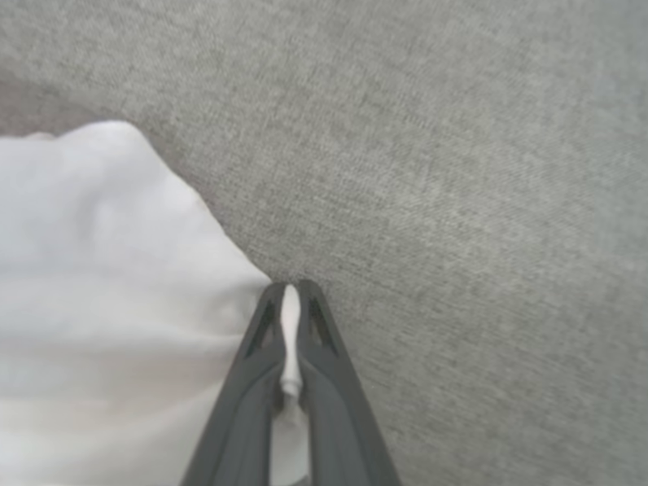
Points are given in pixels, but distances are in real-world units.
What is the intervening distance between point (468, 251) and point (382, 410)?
46 mm

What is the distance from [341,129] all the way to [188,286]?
0.057 m

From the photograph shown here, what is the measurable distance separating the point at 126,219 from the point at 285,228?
0.038 meters

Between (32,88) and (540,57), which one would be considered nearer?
(32,88)

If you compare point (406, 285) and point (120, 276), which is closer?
point (120, 276)

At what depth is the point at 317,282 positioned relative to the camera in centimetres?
10.3

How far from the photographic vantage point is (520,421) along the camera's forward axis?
11.0 centimetres

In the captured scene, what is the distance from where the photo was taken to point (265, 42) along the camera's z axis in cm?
10.7

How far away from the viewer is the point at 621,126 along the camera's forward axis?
4.98 inches

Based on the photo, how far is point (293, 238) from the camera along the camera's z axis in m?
0.103

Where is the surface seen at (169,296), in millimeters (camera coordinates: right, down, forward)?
(-35, 12, 90)

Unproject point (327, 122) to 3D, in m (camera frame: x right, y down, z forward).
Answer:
(0.001, -0.033, 0.108)

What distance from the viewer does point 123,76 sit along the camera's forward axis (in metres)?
0.099

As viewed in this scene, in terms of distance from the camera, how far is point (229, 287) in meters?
0.093

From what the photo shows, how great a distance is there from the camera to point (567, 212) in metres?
0.119

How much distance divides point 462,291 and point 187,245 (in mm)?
71

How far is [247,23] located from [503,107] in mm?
77

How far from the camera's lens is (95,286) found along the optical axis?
8.4 centimetres

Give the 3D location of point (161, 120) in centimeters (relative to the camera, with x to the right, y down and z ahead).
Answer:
(-4.2, -3.2, 9.9)

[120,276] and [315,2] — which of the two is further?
[315,2]

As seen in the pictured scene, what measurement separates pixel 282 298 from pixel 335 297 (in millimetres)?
19
